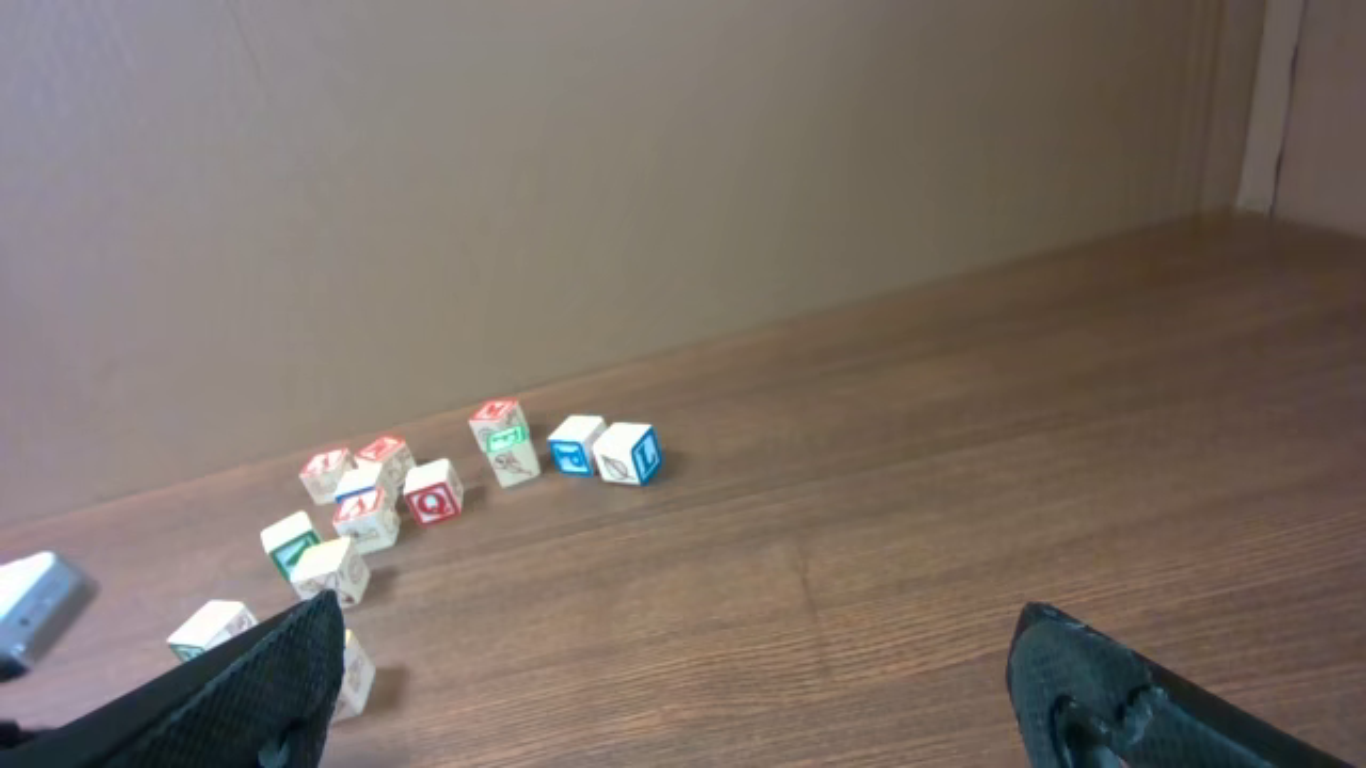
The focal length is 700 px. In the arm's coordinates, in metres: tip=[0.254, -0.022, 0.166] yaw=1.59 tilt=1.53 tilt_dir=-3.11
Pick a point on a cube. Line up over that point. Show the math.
Cube: at (628, 451)
Where the gripper would land: below the picture
Offset right in the picture ≈ -0.071 m
Offset up in the picture ≈ 0.307 m
Picture right, in the arm's axes = (cos(yaw), sin(yaw)) = (cos(1.59), sin(1.59)) = (-0.019, 1.000)
Picture up, in the arm's axes = (-sin(yaw), cos(yaw)) = (-1.000, -0.019)
Move = offset right * picture right + offset up * picture up = -0.071 * (-0.019, 1.000) + 0.307 * (-1.000, -0.019) = (-0.306, -0.077) m
New position = tip + move = (0.254, -0.022) + (-0.306, -0.077) = (-0.052, -0.099) m
Distance to move = sqrt((-0.306)^2 + (-0.077)^2) = 0.316 m
Lined up to begin with (within 0.02 m)? 0.316 >= 0.02, so no
